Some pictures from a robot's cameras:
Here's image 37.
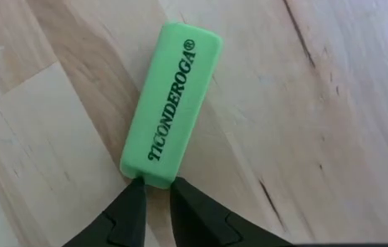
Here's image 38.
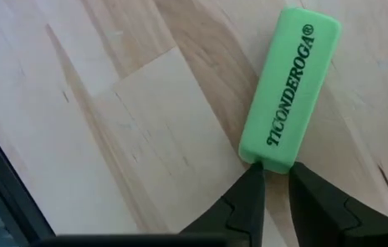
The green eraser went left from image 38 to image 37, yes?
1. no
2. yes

2

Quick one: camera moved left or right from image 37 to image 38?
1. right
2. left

2

